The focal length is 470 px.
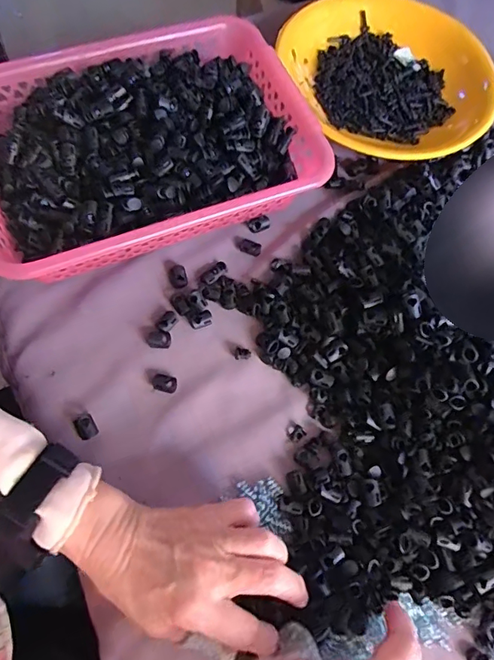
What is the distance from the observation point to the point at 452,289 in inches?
19.14

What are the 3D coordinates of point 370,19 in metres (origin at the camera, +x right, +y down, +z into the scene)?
(0.145, -0.370, 0.554)

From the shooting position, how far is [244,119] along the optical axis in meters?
0.42

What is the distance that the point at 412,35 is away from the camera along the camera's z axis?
543mm

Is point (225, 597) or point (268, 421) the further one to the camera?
point (268, 421)

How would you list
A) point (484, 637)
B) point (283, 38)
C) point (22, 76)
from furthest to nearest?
point (283, 38) > point (22, 76) > point (484, 637)

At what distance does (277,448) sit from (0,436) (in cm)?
20.8

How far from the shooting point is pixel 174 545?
30.2 centimetres

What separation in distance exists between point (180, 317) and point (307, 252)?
13.2cm

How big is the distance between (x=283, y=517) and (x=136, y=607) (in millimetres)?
126

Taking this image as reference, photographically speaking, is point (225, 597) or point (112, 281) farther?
point (112, 281)

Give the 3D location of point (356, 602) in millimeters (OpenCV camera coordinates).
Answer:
(75, 189, 336)

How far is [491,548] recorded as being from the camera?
0.35m

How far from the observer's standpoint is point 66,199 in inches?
14.69

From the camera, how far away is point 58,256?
1.122ft

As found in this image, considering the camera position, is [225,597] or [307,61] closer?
[225,597]

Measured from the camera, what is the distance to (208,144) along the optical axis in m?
0.41

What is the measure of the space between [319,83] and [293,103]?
131 millimetres

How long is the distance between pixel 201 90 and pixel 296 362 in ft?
0.86

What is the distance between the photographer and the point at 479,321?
488mm

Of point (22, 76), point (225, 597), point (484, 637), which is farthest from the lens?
point (22, 76)

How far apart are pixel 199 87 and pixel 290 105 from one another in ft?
0.28

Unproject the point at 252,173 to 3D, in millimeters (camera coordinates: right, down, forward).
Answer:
(3, -137, 404)
